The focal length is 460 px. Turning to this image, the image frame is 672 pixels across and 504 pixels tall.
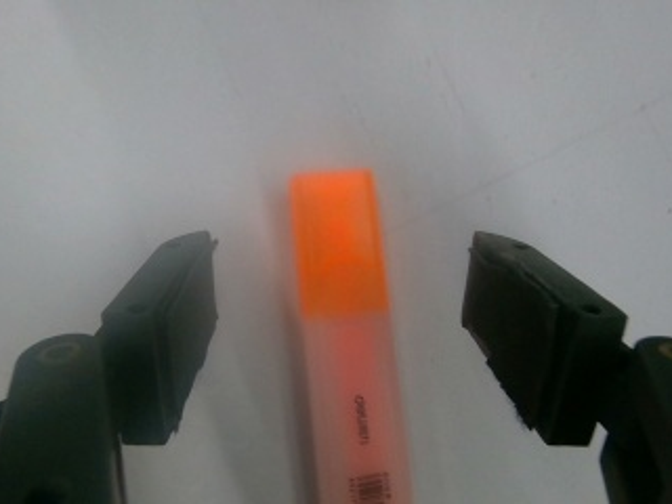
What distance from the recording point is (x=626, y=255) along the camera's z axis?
165 millimetres

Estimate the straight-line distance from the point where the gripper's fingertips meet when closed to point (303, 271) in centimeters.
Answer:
1.5

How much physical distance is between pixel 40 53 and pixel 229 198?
69 millimetres

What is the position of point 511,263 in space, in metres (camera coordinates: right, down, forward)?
(0.033, 0.002, 0.088)

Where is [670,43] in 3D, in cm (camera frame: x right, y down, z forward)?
(12.5, -7.9, 18.0)

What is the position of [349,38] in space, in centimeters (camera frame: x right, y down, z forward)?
(0.4, -6.9, 14.9)

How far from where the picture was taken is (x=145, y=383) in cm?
6.9

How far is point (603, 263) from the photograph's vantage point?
0.533 ft

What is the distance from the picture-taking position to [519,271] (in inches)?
3.35

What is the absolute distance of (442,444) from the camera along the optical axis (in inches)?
5.59

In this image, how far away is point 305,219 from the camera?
0.125m

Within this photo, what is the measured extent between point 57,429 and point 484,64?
6.35 inches

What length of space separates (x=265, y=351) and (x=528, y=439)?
0.291ft

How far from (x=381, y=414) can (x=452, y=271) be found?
5.2 cm

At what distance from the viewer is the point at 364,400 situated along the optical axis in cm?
12.0

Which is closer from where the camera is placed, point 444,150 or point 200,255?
point 200,255

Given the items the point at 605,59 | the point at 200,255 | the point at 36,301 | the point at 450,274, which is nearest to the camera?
the point at 200,255

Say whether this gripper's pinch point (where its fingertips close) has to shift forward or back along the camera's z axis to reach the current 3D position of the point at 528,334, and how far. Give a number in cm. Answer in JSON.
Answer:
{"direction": "back", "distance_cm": 3.1}

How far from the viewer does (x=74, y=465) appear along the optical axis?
0.047m

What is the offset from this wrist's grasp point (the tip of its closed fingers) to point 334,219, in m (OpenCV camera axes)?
(-0.001, -0.015, 0.012)

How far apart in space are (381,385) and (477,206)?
6.9 cm

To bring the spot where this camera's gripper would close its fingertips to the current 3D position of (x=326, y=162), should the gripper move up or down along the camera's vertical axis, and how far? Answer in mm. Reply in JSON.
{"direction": "up", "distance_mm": 34}

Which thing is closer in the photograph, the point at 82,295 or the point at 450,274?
the point at 82,295

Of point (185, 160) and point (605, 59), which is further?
point (605, 59)

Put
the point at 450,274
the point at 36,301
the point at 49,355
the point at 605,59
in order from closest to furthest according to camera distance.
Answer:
the point at 49,355
the point at 36,301
the point at 450,274
the point at 605,59

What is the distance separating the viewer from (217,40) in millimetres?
138

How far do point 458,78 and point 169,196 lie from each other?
0.337ft
